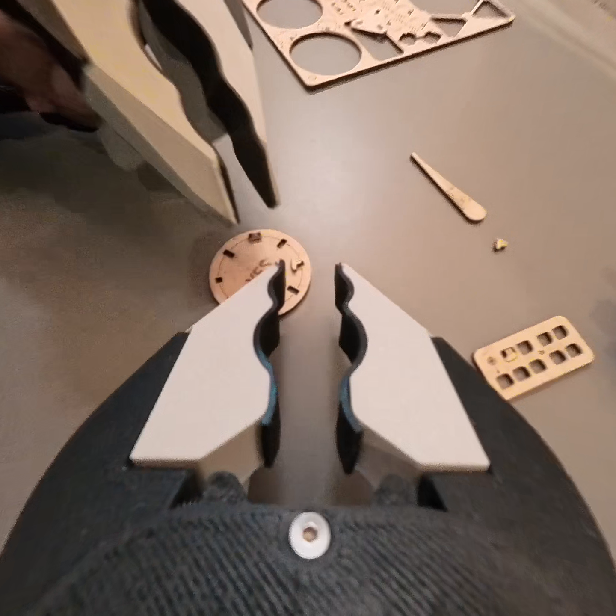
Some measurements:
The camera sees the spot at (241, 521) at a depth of 5 cm.
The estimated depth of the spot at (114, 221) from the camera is 20 cm.
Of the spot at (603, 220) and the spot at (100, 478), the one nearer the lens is the spot at (100, 478).
